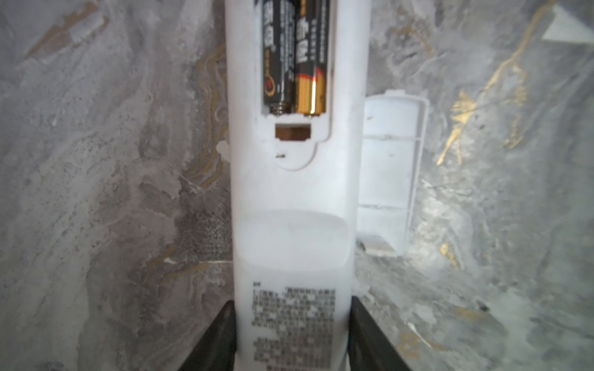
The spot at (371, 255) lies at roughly 3.6 in from the camera.
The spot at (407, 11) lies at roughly 3.0 in from the camera.
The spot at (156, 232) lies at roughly 4.2 in from the camera.
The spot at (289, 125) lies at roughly 2.7 in from the camera.
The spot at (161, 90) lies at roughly 3.7 in from the camera.
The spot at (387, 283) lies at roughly 3.7 in from the camera.
